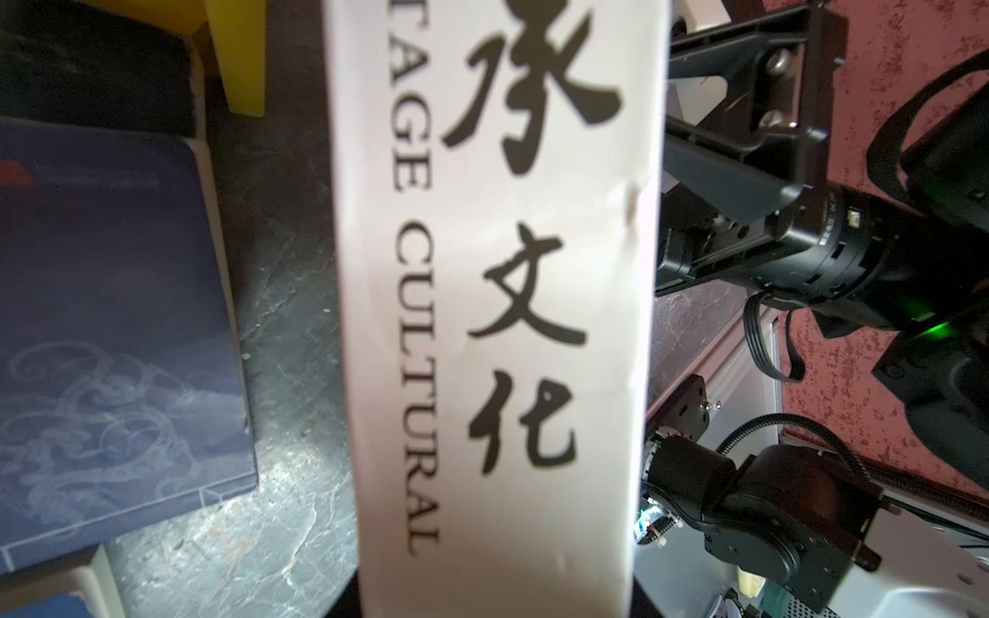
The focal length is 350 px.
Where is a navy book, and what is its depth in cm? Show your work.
Location: (129, 445)
Edges: (128, 133), (128, 530)
Size in the image = 530 − 133 = 397 px
Physical size ≈ 13.1 cm
Distance from the camera = focal length × physical size ÷ size in the image = 350 × 13.1 ÷ 397 = 11.5 cm
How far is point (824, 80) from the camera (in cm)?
10.8
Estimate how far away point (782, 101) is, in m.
0.110
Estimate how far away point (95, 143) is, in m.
0.089
